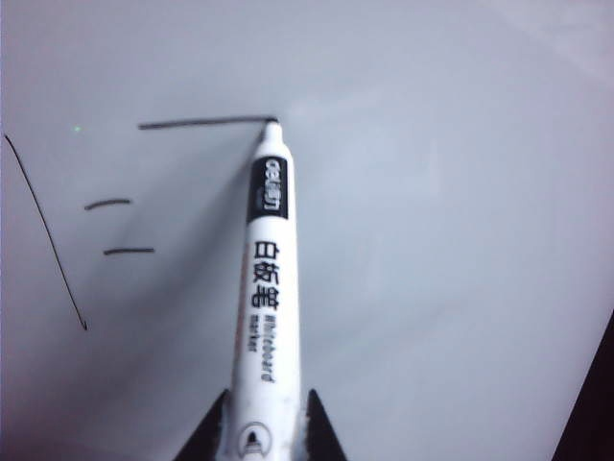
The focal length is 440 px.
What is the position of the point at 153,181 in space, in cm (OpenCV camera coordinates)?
(-6.9, -2.0, 19.0)

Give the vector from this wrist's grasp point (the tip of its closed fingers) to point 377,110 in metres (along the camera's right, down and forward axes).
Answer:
(0.032, -0.079, 0.060)

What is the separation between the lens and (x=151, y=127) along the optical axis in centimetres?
17.5

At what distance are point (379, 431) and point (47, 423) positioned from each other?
0.262 m

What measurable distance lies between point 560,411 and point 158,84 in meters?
0.245

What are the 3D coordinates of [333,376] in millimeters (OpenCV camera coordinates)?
(12, 82, 242)

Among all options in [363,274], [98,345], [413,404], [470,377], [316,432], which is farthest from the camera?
[98,345]

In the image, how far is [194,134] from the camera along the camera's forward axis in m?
0.174

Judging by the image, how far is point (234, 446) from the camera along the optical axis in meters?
0.081

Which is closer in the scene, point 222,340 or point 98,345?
point 222,340

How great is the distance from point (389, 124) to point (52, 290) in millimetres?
207

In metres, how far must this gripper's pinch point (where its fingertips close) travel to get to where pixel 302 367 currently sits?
0.153

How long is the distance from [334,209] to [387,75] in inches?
2.24

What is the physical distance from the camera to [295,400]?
0.297ft

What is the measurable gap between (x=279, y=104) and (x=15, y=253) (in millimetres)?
174

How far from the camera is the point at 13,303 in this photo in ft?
0.851

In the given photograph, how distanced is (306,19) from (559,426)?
23.6 centimetres

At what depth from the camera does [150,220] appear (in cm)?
20.3

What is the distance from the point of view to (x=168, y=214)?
0.199m

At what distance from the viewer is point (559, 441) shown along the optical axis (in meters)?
0.238

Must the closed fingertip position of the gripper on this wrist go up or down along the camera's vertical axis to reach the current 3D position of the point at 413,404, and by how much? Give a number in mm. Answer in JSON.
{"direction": "down", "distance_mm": 60}

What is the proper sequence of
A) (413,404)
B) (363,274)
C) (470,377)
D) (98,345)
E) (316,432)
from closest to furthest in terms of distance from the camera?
(316,432), (363,274), (470,377), (413,404), (98,345)

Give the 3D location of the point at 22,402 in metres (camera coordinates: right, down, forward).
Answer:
(-0.220, 0.132, 0.331)

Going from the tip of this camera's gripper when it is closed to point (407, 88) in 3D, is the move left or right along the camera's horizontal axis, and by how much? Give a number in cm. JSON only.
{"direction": "right", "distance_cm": 4.2}

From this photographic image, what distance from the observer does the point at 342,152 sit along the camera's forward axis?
0.166m

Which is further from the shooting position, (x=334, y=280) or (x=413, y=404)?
(x=413, y=404)

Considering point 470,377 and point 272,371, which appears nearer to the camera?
point 272,371
